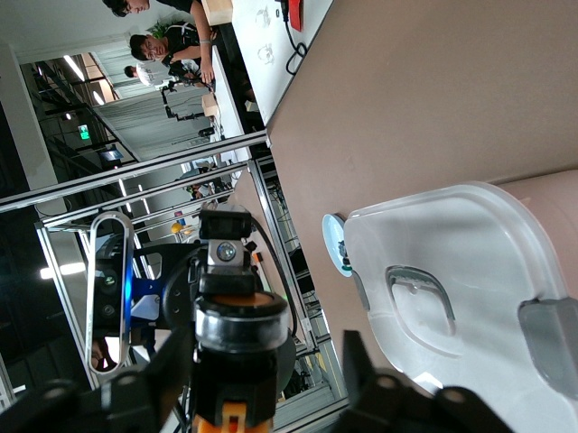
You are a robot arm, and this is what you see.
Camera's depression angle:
13 degrees
